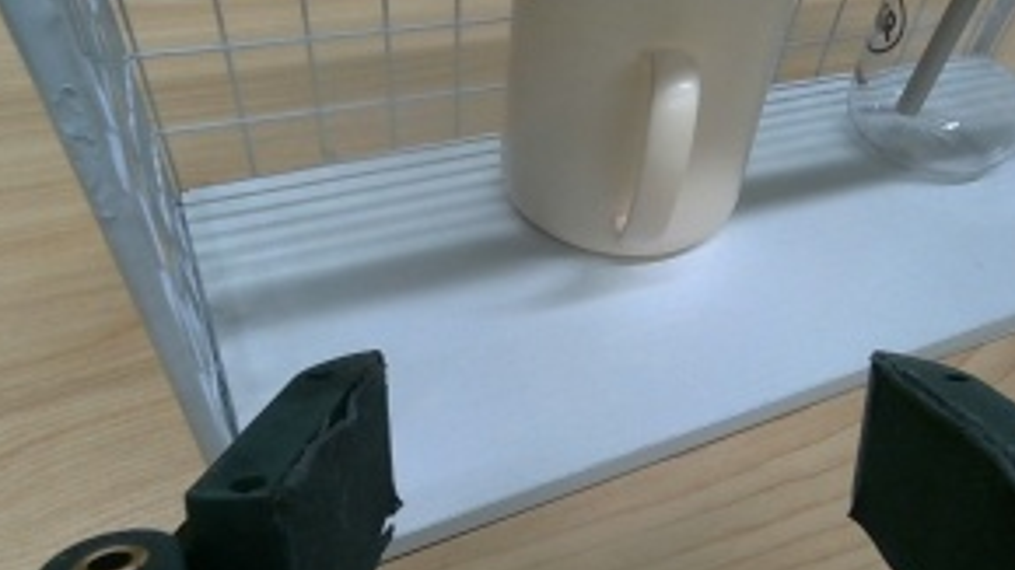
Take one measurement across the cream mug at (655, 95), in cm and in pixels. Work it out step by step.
True size: about 7.6 cm
Edge pixels: (509, 85), (764, 103)
Size in pixels = sqrt((764 - 509)^2 + (103 - 85)^2) = 256 px
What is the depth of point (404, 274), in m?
0.239
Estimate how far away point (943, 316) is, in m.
0.251
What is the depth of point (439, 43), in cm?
37.1
